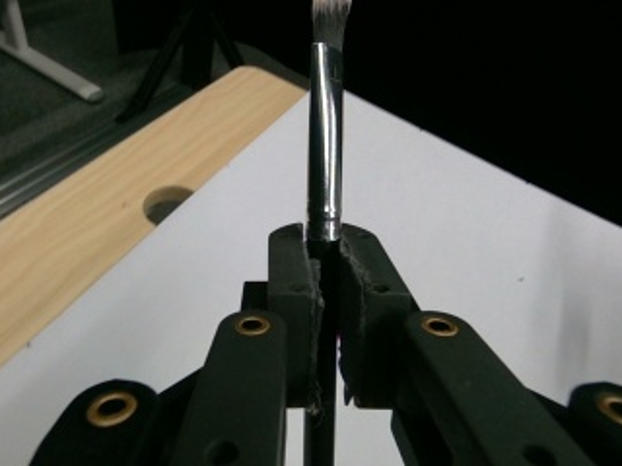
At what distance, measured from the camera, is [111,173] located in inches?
13.70

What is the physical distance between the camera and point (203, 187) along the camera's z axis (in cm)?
33.8

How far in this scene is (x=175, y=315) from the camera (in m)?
0.261

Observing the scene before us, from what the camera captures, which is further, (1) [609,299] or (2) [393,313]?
(1) [609,299]

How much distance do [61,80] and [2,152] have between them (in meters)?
0.354

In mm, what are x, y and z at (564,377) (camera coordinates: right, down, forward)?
(181, 104, 313)

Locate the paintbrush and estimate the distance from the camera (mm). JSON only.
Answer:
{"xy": [323, 146], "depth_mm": 95}

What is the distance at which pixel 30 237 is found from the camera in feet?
0.950

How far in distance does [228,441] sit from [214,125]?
1.340 ft

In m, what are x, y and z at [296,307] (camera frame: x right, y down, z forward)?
(-0.003, 0.014, 0.079)

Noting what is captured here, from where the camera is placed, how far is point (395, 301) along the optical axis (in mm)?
79

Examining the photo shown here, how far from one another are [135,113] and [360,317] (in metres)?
1.474

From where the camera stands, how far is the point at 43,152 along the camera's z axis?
3.927 ft

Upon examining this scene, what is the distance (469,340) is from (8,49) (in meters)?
1.809

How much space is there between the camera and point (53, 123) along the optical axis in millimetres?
1277

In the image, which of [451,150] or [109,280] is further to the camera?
[451,150]

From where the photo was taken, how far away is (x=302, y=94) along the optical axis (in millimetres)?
502

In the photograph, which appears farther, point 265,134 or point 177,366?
point 265,134
